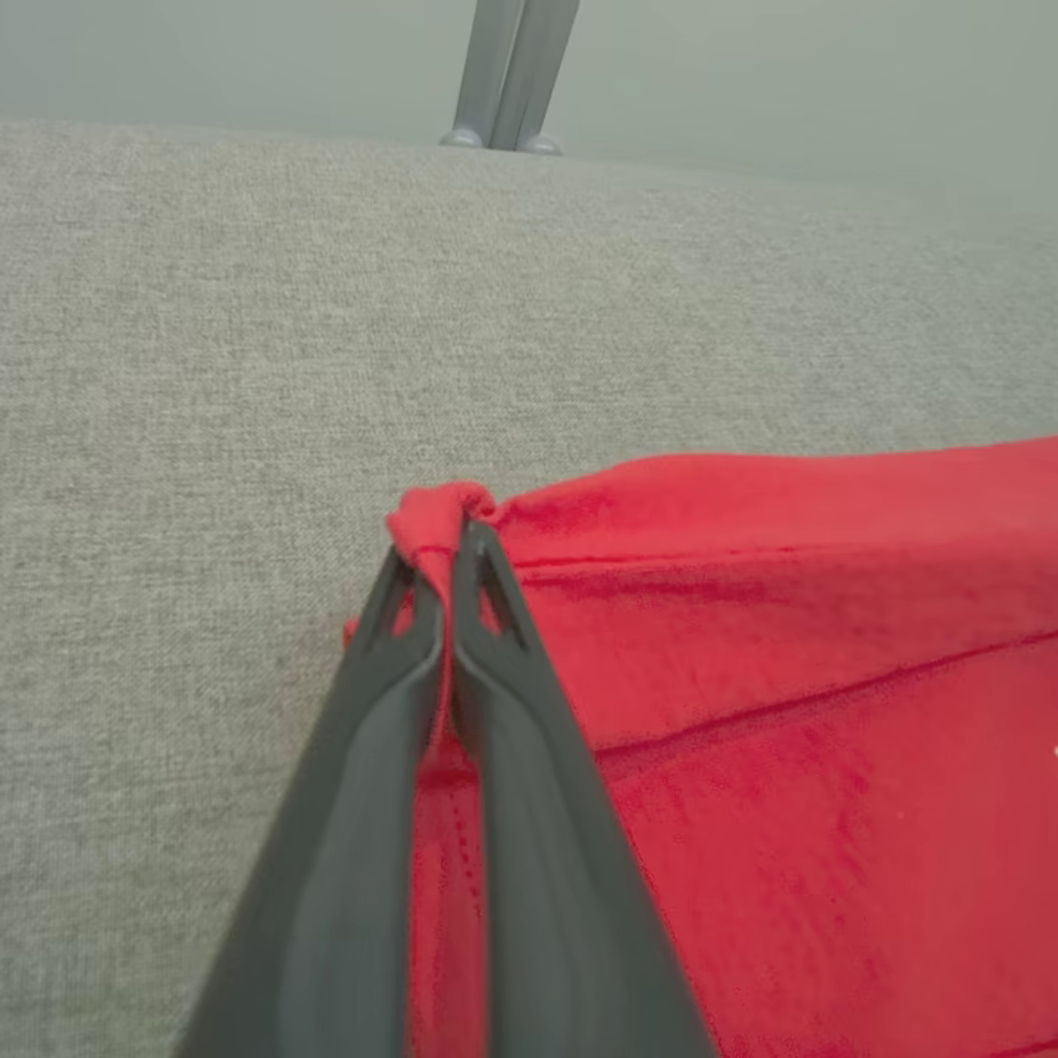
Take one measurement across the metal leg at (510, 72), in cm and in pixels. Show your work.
Physical span ≈ 7.3 cm
Endpoints: (465, 64), (556, 80)
Apparent span = √((556 - 465)² + (80 - 64)²) = 92 px
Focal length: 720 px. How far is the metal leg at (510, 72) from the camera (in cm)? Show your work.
Depth = focal length · physical span / apparent span = 720 · 7.3 / 92 = 57.1 cm
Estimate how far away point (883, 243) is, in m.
0.282
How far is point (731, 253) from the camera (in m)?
0.252
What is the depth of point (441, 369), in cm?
18.5
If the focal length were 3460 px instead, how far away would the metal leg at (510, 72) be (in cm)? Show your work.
Depth = focal length · physical span / apparent span = 3460 · 7.3 / 92 = 274.5 cm
